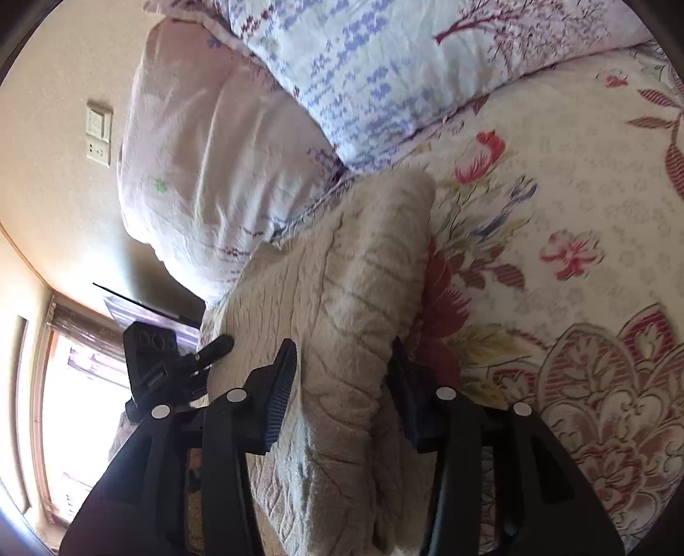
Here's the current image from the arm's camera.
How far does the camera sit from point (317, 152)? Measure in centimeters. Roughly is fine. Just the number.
25
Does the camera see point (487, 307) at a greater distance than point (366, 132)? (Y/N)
N
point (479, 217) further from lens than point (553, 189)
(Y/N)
Y
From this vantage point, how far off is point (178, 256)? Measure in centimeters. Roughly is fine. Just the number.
37
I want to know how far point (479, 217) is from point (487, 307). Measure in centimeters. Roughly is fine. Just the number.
5
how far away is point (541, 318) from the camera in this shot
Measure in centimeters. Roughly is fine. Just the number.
8
